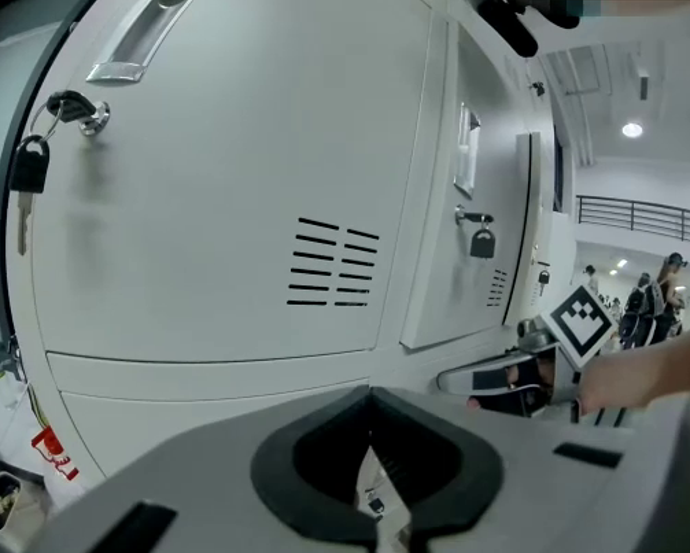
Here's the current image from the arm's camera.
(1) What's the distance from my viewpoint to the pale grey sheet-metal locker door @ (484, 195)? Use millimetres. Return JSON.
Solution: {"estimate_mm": 215}
